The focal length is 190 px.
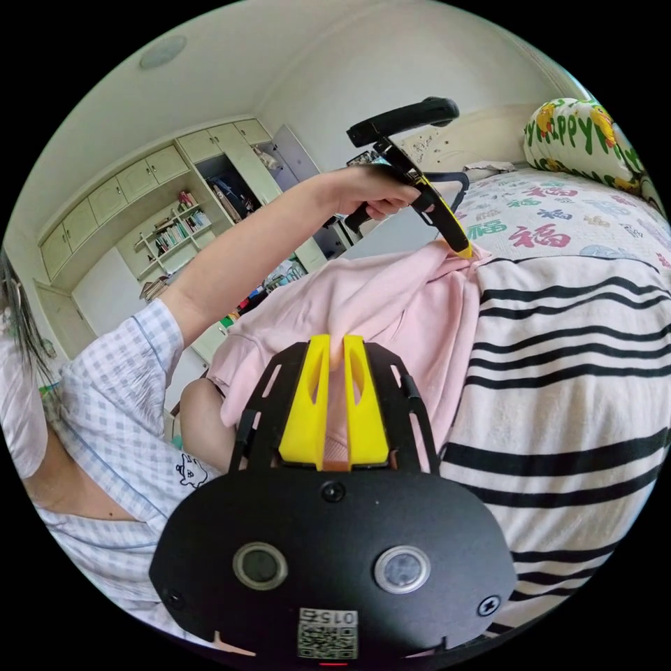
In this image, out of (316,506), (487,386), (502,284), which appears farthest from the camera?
(502,284)

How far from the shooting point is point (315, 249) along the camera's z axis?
2.771 m

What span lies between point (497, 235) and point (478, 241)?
0.045 metres

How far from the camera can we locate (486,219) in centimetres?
36.3

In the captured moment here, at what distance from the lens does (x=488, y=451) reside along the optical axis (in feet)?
0.305

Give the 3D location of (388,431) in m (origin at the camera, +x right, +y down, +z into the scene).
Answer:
(0.019, 0.033, 0.064)

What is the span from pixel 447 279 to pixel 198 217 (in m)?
3.190

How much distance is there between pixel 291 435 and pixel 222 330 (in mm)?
2401

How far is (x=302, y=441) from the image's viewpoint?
0.203ft

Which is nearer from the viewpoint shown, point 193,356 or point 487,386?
point 487,386

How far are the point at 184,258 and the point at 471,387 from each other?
10.289ft

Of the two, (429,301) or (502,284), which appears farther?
(429,301)

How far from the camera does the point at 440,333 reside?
0.630 ft

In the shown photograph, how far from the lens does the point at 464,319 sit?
16.5 cm

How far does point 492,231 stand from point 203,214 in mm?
3217

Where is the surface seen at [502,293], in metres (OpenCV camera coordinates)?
(0.171, -0.045, 0.152)

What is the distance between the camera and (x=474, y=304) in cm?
17.0

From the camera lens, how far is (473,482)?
0.086 m

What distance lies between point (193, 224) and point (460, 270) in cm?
316.1

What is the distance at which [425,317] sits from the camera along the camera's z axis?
0.223 meters

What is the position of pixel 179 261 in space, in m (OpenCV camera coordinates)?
(-2.116, -1.049, 2.054)

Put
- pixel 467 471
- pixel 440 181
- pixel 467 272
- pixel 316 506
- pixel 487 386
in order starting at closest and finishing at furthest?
pixel 316 506, pixel 467 471, pixel 487 386, pixel 467 272, pixel 440 181

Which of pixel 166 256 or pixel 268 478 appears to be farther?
pixel 166 256
